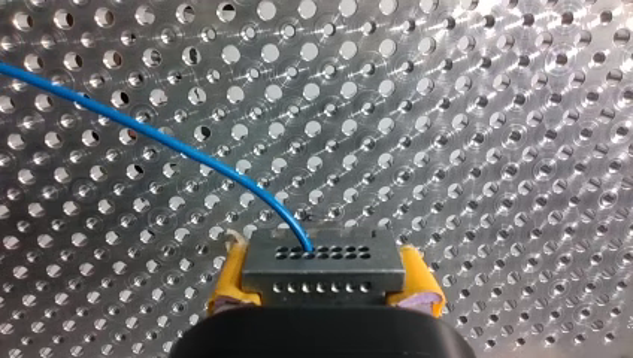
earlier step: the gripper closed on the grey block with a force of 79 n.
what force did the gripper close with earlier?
it closed with a force of 79 n.
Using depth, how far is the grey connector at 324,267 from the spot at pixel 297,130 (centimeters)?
13.7
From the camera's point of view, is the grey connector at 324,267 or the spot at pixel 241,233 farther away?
spot at pixel 241,233
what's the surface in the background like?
shiny metal full of round holes
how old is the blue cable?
can't tell from the photo
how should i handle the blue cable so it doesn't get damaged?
hold it gently near its end and avoid yanking or bending it sharply.
